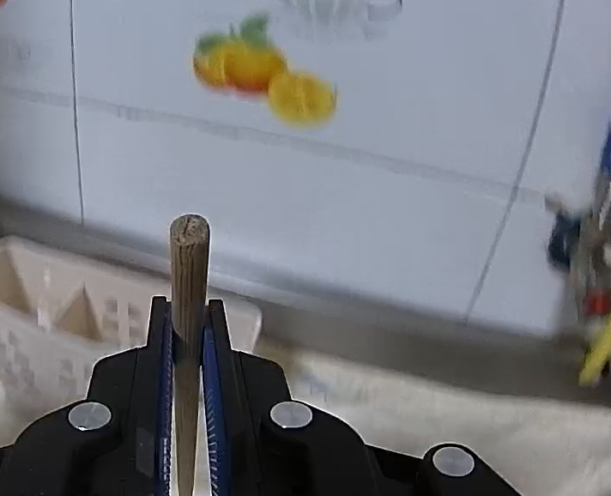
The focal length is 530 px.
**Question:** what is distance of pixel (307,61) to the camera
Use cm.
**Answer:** Somewhere near 31.9 cm.

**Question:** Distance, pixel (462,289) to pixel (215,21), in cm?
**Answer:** That's roughly 26.1 cm.

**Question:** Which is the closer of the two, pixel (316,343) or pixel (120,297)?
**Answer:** It looks like pixel (120,297) is nearer.

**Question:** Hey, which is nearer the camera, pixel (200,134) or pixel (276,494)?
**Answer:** Pixel (276,494) is nearer the lens.

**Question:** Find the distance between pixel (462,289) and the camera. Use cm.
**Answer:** About 38.9 cm.

